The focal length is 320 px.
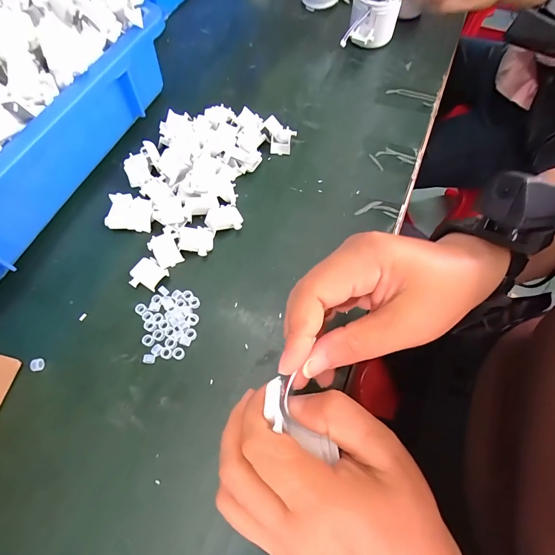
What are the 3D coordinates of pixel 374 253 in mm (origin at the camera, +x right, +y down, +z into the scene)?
(50, -12, 168)

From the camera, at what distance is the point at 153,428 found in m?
0.238

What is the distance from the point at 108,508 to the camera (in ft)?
0.715

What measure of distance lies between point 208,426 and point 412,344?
158 mm

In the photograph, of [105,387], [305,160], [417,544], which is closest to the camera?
[417,544]

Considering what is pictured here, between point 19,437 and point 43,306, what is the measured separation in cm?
10.2

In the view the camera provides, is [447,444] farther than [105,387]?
Yes

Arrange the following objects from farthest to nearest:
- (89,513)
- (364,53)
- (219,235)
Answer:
(364,53) → (219,235) → (89,513)

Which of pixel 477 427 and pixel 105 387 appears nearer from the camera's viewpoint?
pixel 105 387

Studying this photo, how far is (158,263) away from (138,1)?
0.265m

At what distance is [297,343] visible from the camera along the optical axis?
6.53 inches

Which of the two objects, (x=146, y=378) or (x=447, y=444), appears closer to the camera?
(x=146, y=378)

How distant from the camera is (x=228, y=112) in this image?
0.369m

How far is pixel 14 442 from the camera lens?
24.0 cm

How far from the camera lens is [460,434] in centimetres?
31.4

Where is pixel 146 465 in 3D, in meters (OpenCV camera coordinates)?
(-0.092, 0.132, 0.228)

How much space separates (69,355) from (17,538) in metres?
0.119

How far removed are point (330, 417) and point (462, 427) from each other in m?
0.227

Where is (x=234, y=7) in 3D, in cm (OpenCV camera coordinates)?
(-6.4, -39.9, 47.8)

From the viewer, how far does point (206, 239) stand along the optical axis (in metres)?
0.301

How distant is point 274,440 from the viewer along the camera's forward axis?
0.161 m

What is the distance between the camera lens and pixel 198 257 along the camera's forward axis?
11.63 inches

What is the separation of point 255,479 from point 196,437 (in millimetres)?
92
